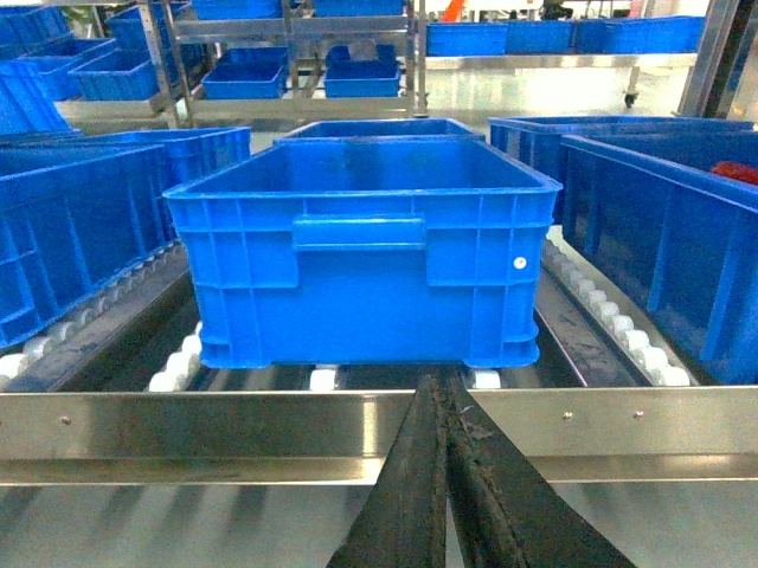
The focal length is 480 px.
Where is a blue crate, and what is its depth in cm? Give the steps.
Location: (383, 249)
Edges: (188, 252), (539, 252)
Apparent size = 539 - 188 = 351 px
Real size ≈ 28.7 cm
Depth = focal length × real size / apparent size = 480 × 28.7 / 351 = 39.2 cm
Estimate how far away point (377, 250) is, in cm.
38.4
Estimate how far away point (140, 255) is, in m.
0.726
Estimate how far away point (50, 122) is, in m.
1.110
